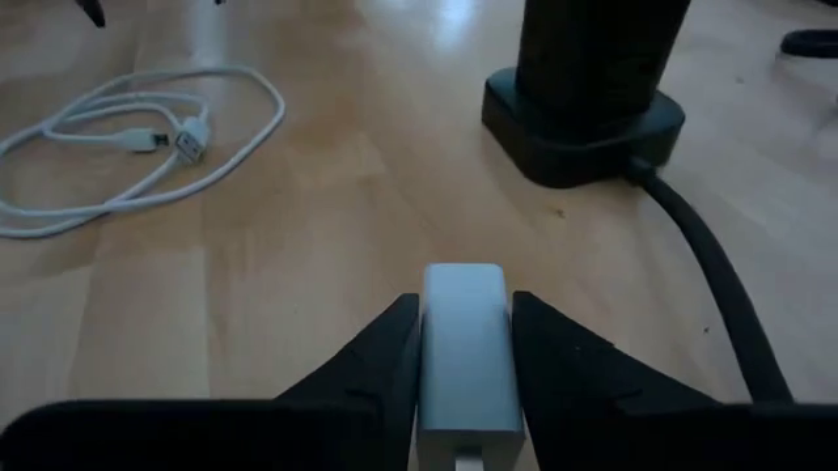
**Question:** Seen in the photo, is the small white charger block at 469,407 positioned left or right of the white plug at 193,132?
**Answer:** right

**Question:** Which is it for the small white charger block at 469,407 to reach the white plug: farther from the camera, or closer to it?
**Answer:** farther

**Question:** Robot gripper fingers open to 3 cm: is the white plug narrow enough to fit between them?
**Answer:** Yes.

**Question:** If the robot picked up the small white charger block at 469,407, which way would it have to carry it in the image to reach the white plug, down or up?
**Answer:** up

